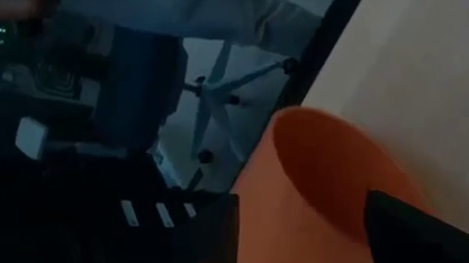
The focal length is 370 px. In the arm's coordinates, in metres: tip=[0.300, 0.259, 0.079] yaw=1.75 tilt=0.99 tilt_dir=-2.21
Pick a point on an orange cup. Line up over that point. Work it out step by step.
Orange cup: at (315, 166)
Going straight down, the gripper lands at: (422, 220)
Offset right in the image ≈ -0.032 m
Offset up in the image ≈ 0.024 m
Image right, in the arm's axes = (cos(yaw), sin(yaw)) = (cos(1.75), sin(1.75)) = (-0.178, 0.984)
Image up, in the arm's axes = (-sin(yaw), cos(yaw)) = (-0.984, -0.178)
Move = offset right × image right + offset up × image up = -0.032 × (-0.178, 0.984) + 0.024 × (-0.984, -0.178) = (-0.018, -0.036) m
Target = tip + move = (0.300, 0.259) + (-0.018, -0.036) = (0.282, 0.223) m
Distance to move = √((-0.018)² + (-0.036)²) = 0.040 m
Lined up before the move (within 0.02 m)? 0.040 ≥ 0.02, so no
